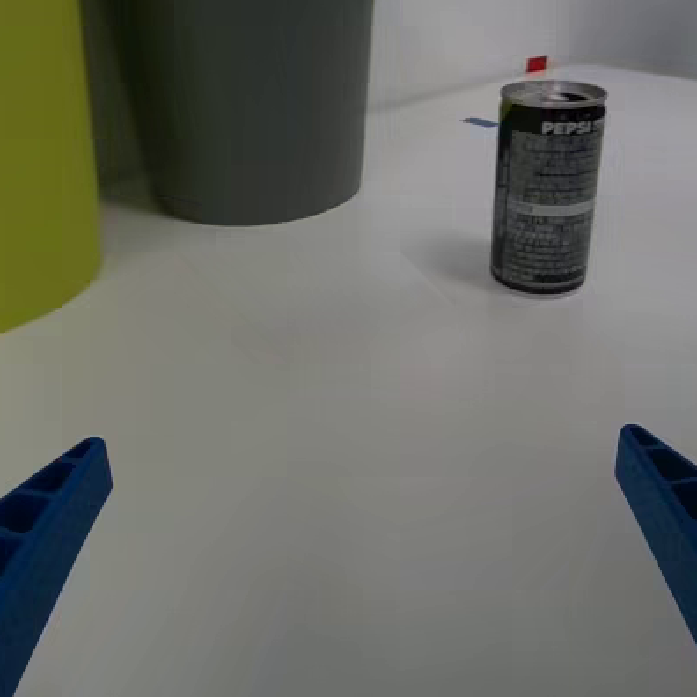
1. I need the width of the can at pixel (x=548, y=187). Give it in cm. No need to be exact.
The physical width of the can at pixel (x=548, y=187) comes out to 5 centimeters.
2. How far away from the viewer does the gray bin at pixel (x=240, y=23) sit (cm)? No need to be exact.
The distance between the lens and the gray bin at pixel (x=240, y=23) is 40 centimeters.
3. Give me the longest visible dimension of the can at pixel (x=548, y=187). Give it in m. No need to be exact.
Tip to tip, the can at pixel (x=548, y=187) measures about 0.11 meters.
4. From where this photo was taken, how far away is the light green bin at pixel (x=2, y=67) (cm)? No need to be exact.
The light green bin at pixel (x=2, y=67) appears at a camera distance of 30 centimeters.
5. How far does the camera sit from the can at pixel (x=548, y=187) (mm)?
Looking through the camera, the can at pixel (x=548, y=187) is about 336 millimeters away.
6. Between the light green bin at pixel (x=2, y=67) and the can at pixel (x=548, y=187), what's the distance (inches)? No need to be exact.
Measured in 3D, the distance from the light green bin at pixel (x=2, y=67) to the can at pixel (x=548, y=187) is 10 inches.
